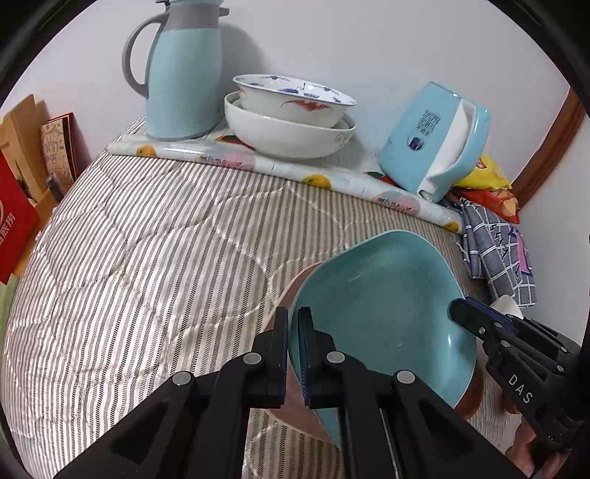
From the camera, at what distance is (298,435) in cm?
14.2

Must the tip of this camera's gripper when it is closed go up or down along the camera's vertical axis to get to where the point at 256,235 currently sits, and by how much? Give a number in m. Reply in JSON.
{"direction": "up", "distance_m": 0.057}

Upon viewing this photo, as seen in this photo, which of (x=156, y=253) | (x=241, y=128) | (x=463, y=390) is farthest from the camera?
(x=241, y=128)

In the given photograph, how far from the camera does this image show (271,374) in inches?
2.89

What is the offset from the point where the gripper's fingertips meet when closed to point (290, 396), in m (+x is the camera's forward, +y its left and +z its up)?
(0.006, 0.000, -0.063)

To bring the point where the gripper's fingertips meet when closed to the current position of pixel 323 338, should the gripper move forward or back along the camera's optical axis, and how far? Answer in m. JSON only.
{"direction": "back", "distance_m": 0.039}

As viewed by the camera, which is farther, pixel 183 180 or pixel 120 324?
pixel 183 180

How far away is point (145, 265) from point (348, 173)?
0.277m

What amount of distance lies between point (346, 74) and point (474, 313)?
417 millimetres

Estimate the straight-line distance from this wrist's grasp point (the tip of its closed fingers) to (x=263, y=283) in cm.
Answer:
8.2

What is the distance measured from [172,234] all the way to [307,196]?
168 mm

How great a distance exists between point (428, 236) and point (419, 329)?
213 mm

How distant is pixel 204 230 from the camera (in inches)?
8.79

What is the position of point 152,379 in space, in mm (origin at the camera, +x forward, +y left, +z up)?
(138, 112, -99)

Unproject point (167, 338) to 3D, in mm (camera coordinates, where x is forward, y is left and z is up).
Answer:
(160, 103, -68)

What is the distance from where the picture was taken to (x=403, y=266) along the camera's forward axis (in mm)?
157

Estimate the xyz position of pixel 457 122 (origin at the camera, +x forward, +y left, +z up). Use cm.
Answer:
(21.8, -24.0, 19.4)

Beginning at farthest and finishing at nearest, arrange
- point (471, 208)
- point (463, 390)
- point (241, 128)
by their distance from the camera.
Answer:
point (471, 208)
point (241, 128)
point (463, 390)

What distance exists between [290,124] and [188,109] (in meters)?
0.171

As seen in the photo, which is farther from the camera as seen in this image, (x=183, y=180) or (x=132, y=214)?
(x=183, y=180)

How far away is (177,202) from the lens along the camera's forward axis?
234mm

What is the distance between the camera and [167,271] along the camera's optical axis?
19.0 cm

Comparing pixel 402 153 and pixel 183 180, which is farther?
pixel 402 153

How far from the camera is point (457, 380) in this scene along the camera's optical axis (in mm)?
122

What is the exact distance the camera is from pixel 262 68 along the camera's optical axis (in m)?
0.300

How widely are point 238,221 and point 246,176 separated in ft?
0.251

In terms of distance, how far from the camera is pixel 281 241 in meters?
0.237
